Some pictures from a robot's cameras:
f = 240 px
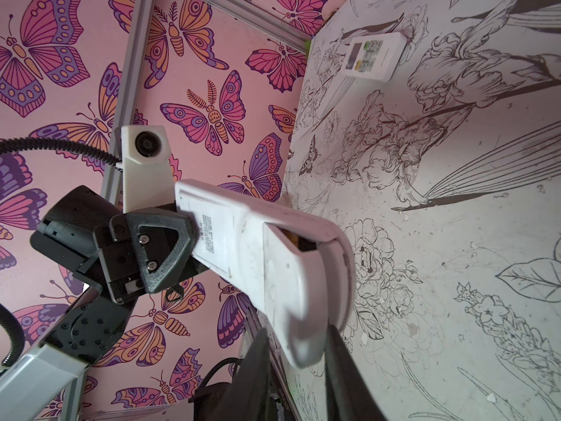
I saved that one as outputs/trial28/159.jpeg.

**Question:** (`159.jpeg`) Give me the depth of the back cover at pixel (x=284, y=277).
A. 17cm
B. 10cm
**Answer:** B. 10cm

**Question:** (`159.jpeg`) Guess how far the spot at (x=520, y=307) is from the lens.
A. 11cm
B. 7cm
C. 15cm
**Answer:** C. 15cm

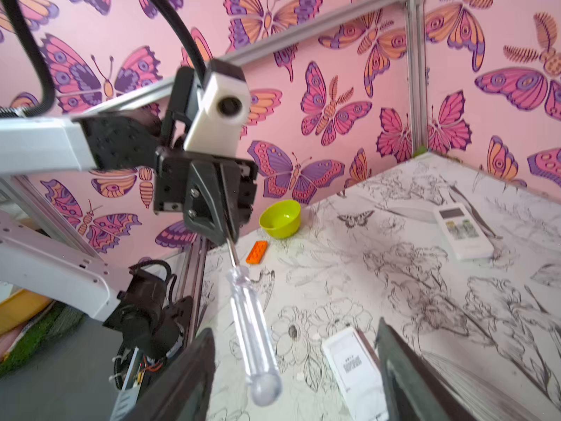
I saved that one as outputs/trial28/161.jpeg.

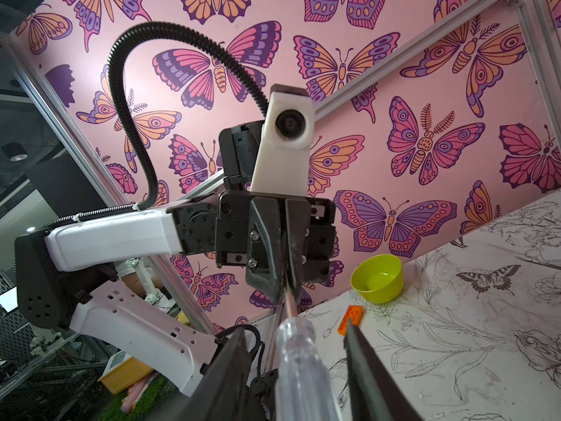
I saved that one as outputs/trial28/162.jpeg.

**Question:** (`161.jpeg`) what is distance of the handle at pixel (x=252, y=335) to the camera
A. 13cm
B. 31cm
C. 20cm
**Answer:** A. 13cm

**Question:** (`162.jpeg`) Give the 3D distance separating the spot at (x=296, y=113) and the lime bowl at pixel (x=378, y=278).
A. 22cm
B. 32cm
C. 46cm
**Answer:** C. 46cm

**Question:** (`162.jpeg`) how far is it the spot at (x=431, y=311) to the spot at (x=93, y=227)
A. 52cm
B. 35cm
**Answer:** A. 52cm

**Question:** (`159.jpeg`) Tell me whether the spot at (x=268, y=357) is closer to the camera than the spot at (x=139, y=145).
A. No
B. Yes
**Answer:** B. Yes

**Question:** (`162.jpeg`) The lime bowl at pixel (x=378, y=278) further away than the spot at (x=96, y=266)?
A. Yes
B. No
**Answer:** A. Yes

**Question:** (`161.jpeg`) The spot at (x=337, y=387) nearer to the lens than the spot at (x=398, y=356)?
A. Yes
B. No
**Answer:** B. No

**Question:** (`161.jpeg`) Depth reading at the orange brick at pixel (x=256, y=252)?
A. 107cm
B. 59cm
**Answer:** B. 59cm

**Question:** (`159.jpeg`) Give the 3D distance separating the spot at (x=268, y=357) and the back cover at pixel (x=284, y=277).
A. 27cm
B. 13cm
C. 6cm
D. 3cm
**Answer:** D. 3cm

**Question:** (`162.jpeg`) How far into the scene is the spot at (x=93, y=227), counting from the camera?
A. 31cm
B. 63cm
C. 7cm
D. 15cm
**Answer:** A. 31cm

